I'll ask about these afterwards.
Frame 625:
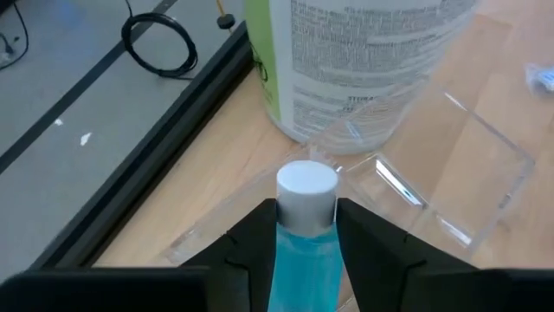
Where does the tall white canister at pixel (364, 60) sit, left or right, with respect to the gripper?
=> right
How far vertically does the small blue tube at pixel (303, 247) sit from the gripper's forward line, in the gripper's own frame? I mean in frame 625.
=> down: 14mm
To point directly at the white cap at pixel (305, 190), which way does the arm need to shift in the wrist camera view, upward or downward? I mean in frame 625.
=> up
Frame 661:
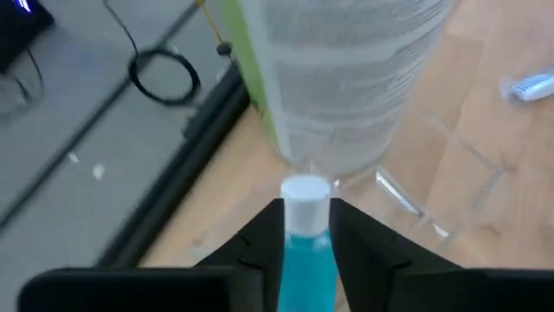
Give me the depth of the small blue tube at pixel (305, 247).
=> approximately 118mm
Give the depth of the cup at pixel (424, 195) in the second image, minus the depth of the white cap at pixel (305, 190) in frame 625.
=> 95mm
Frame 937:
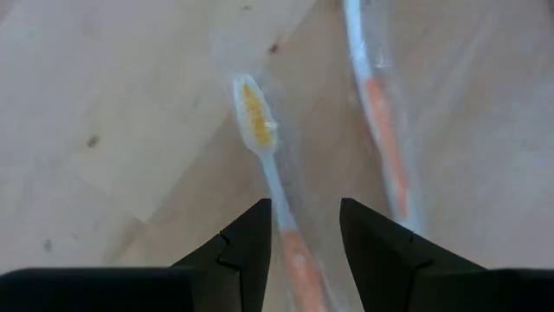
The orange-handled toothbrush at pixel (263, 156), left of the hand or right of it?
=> left
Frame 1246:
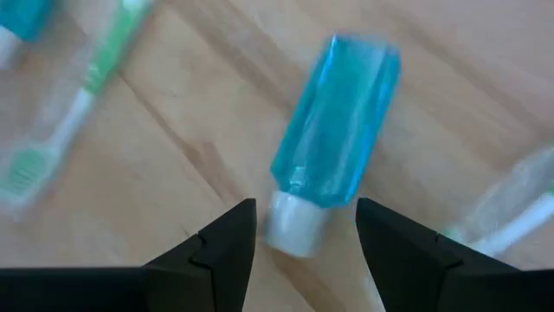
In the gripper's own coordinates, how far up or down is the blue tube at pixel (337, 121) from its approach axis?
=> up: 32mm
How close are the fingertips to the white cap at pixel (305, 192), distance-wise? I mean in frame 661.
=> approximately 8mm
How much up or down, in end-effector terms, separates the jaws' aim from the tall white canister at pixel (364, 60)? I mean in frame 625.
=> up: 54mm
